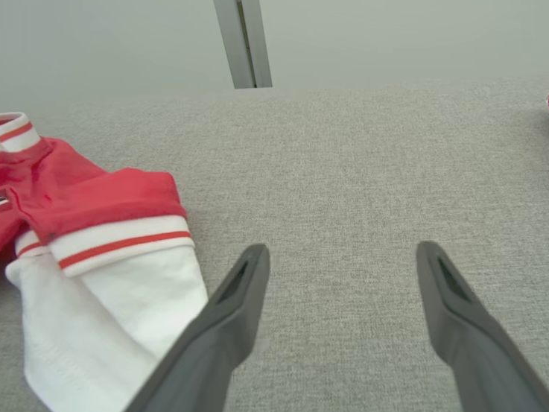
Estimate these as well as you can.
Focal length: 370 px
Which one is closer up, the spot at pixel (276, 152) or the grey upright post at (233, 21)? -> the spot at pixel (276, 152)
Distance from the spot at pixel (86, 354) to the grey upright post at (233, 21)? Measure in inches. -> roughly 25.9 in
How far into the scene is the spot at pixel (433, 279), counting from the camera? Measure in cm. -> roughly 8.2 cm
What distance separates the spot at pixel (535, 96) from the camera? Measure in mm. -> roughly 328 mm
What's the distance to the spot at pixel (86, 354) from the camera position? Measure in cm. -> roughly 16.7 cm
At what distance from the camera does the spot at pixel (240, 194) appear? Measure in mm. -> roughly 256 mm
